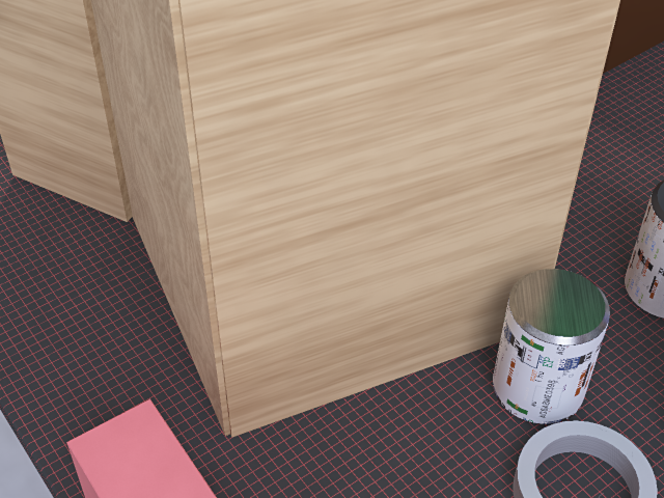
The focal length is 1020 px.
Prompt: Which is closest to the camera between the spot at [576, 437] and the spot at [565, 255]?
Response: The spot at [576, 437].

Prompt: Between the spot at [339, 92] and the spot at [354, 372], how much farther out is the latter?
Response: About 212 mm.

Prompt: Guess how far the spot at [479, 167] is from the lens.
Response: About 702 mm.

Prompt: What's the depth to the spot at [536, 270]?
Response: About 819 mm.

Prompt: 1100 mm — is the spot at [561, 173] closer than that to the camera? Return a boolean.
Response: True

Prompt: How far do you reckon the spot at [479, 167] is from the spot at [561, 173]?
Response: About 78 mm.

